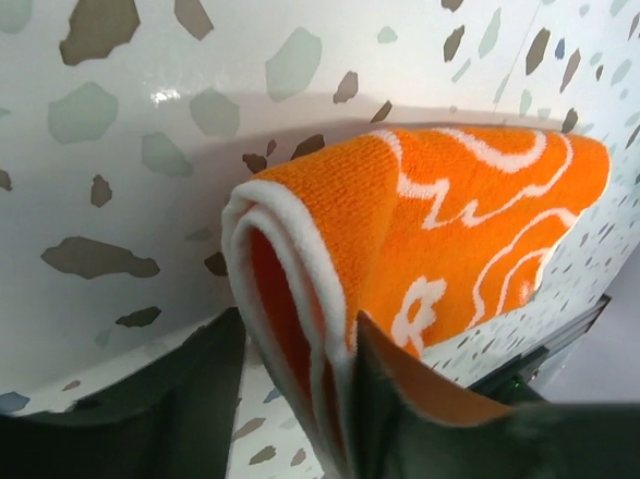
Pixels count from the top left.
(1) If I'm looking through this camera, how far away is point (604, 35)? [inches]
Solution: 8.5
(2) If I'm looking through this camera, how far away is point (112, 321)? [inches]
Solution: 5.0
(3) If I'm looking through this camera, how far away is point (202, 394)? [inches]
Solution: 3.4
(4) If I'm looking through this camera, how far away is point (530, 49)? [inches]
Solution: 7.2
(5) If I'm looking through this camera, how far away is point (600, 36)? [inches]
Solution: 8.4
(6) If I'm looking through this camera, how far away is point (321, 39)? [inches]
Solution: 4.7
